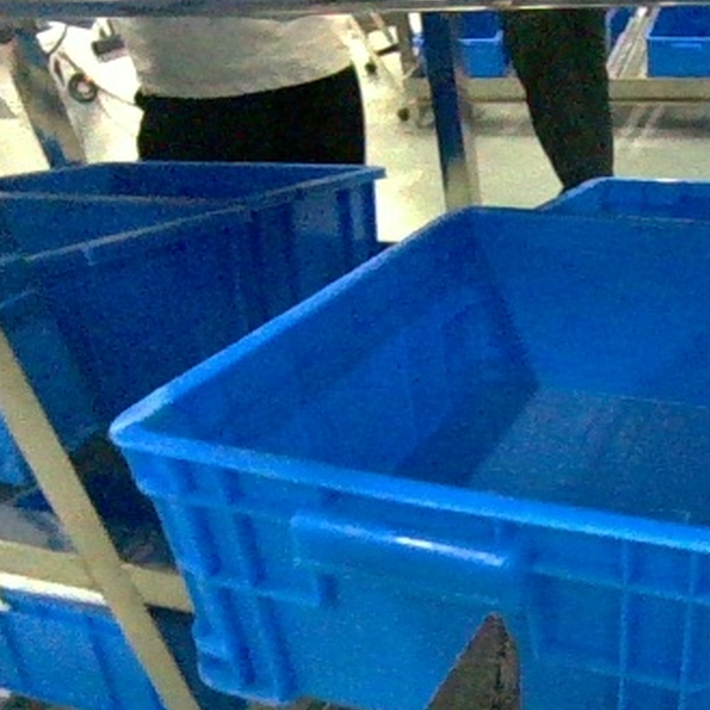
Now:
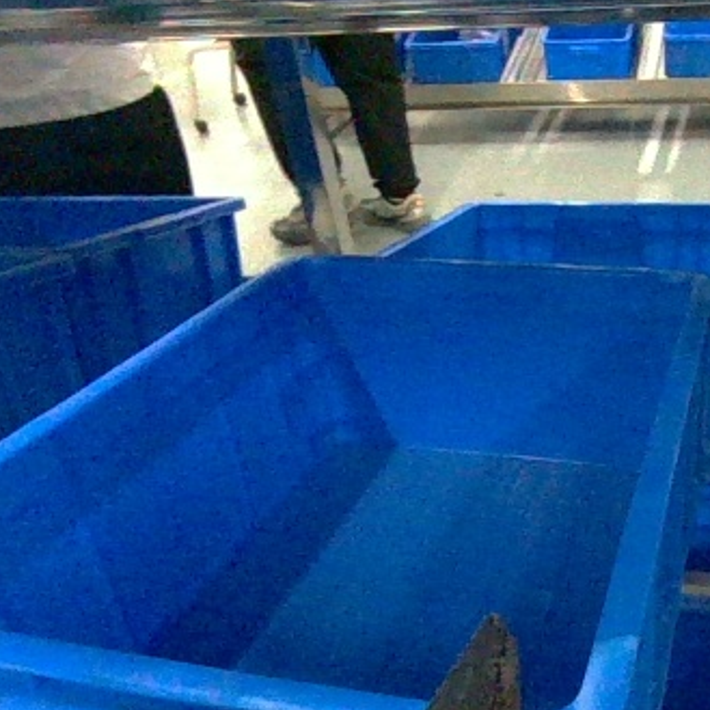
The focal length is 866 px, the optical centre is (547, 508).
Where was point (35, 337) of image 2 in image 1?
[215, 277]
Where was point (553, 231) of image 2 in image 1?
[674, 208]
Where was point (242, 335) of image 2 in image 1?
[420, 271]
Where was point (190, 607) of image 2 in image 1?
hidden
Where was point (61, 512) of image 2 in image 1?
[288, 400]
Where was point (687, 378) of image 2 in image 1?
out of view
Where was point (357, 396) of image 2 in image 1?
[504, 339]
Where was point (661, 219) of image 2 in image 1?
out of view
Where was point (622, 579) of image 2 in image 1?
out of view
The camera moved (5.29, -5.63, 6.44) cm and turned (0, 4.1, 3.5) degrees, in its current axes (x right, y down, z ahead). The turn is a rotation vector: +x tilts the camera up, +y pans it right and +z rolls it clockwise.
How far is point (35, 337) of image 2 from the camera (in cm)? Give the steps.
Match in image 1: (215, 277)
Lens distortion: small
Corrected for the turn = (215, 277) rotated by (0, -4.1, -3.5) degrees = (128, 293)
Disparity in x = 128 - 35 = 93 px
Pixels from centre = 128 - 547 = -419 px
Depth = (focal length * move right - pixels from centre * move ahead) / disparity = (866 * 5.29 - (-419) * 6.44) / 93 = (4581.14 - (-2698.36)) / 93 = 7279.5 / 93 = 78.3 cm
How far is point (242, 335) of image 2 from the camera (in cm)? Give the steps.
Match in image 1: (420, 271)
Lens distortion: small
Corrected for the turn = (420, 271) rotated by (0, -4.1, -3.5) degrees = (341, 278)
Disparity in x = 341 - 242 = 99 px
Pixels from centre = 341 - 547 = -206 px
Depth = (focal length * move right - pixels from centre * move ahead) / disparity = (866 * 5.29 - (-206) * 6.44) / 99 = (4581.14 - (-1326.64)) / 99 = 5907.78 / 99 = 59.7 cm
